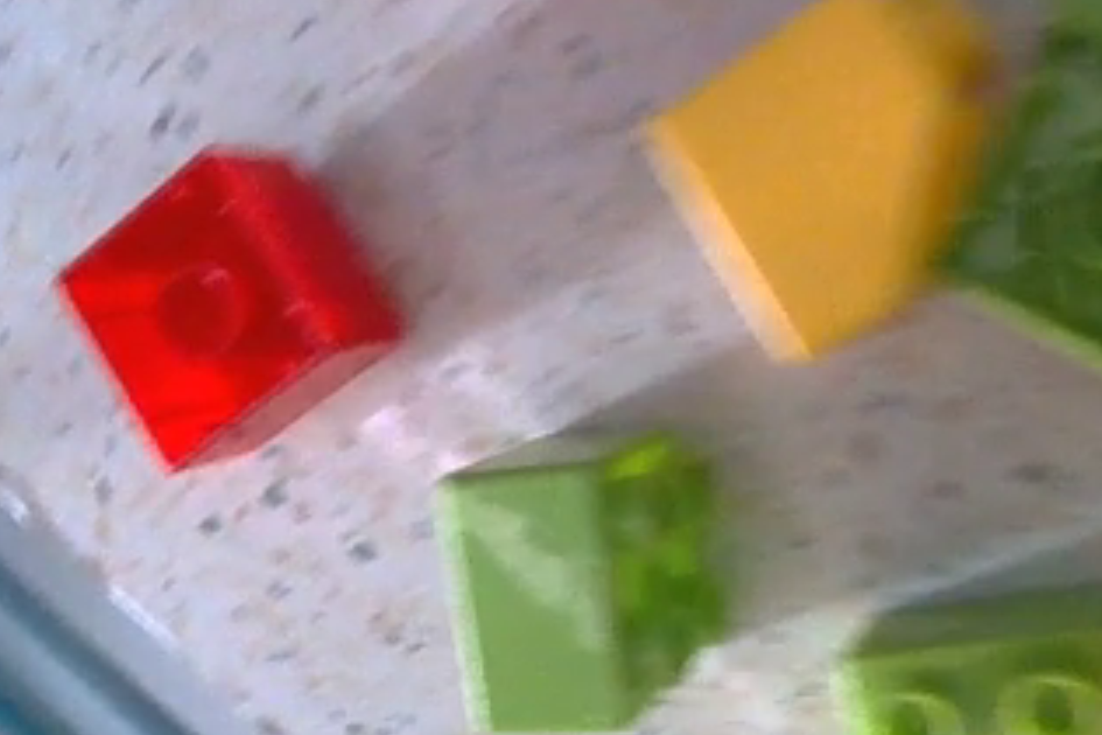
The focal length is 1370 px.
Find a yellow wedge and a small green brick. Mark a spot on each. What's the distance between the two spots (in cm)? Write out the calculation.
Yellow wedge: pixel (820, 159), depth ≈ 14.3 cm
Small green brick: pixel (575, 586), depth ≈ 15.6 cm
Difference across the image ≈ 5.4 cm
Depth difference = 15.6 − 14.3 = 1.3 cm
Straight-line distance = √(difference across the image² + depth difference²) = √(5.4² + 1.3²) = 5.6 cm
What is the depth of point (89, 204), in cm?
20.9
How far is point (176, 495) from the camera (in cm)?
21.0
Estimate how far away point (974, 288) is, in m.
0.148
